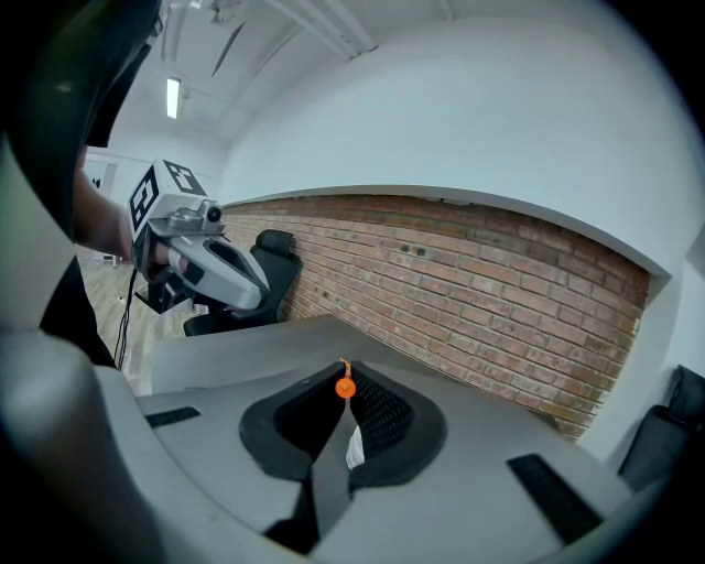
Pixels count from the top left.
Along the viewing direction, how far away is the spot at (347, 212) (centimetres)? ~88.5cm.
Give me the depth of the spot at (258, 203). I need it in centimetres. ~160.4cm.
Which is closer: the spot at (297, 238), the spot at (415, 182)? The spot at (415, 182).
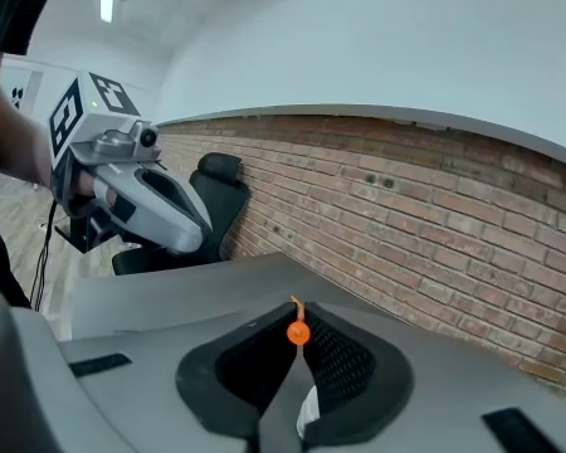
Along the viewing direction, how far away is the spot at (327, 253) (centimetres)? ~77.7cm.
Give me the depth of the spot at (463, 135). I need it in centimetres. ~40.7cm.
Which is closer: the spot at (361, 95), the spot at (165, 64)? The spot at (361, 95).
